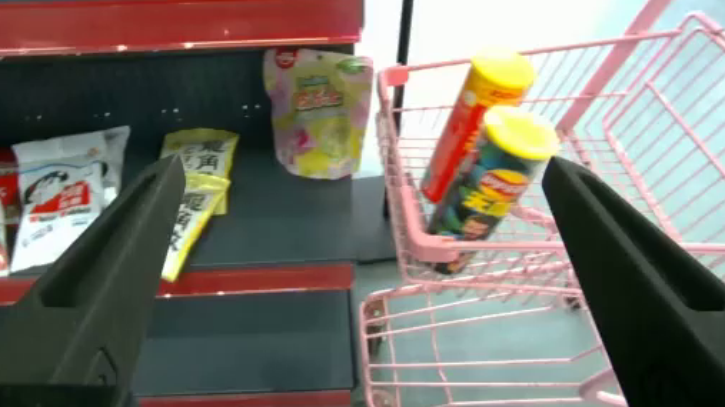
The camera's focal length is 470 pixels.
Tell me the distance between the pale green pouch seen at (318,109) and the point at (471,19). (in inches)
70.9
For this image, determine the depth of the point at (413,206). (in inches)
19.2
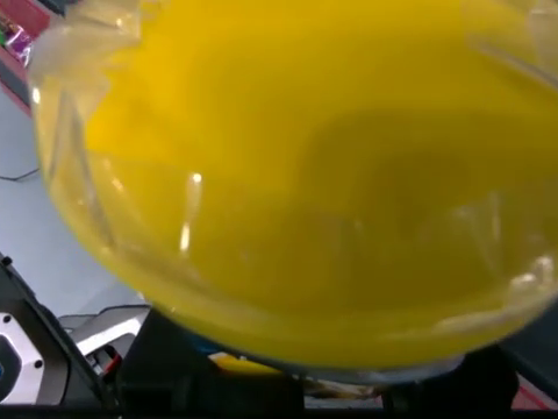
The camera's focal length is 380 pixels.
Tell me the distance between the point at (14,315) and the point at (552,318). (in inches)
17.8
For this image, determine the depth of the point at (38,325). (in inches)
14.7
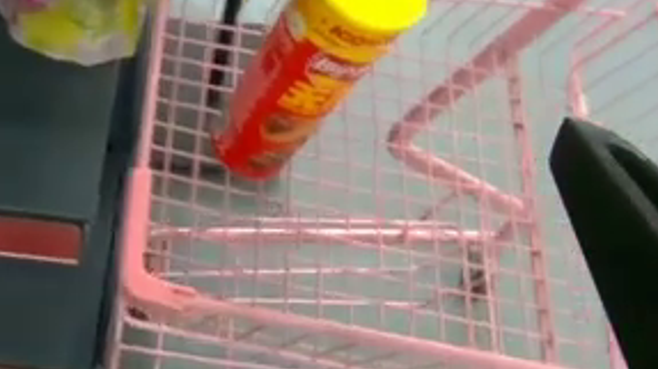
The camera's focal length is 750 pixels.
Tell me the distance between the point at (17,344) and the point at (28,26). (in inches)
18.4
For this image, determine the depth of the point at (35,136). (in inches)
25.3
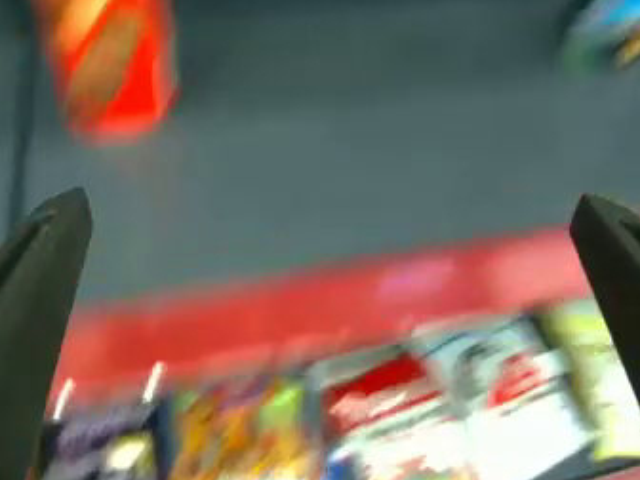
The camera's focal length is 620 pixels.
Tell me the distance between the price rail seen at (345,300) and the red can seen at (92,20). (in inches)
8.0
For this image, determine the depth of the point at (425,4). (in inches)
21.1
